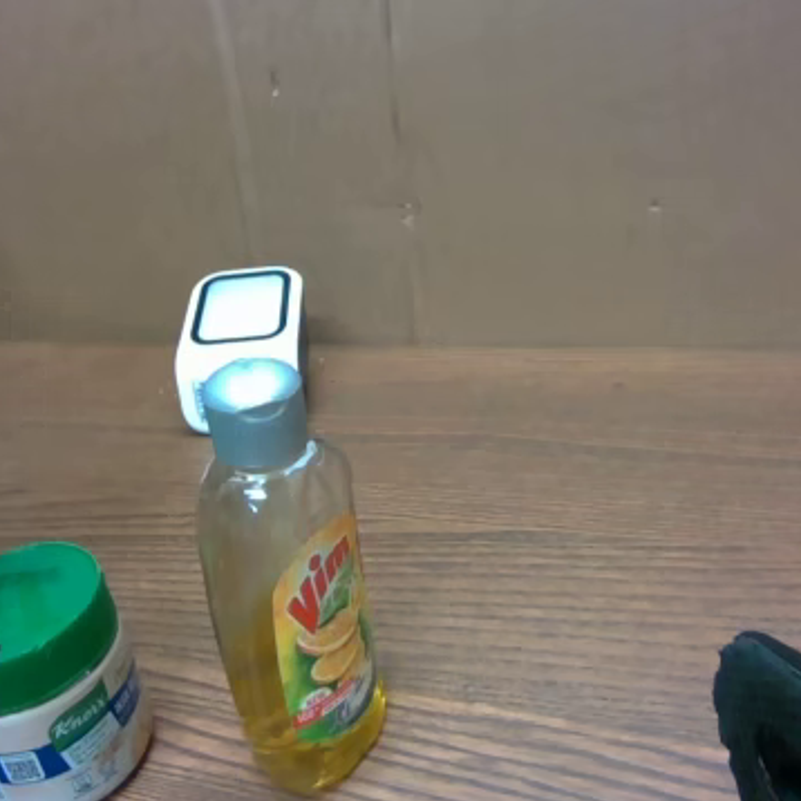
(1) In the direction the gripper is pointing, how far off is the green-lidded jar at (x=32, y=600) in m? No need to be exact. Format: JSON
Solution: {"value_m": 0.13}
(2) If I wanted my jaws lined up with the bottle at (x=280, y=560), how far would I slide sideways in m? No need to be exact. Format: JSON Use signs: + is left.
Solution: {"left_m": 0.03}
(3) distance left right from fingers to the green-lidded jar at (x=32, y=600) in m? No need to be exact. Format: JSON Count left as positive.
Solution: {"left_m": 0.12}
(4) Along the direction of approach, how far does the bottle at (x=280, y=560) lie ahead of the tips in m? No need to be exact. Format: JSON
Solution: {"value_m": 0.11}
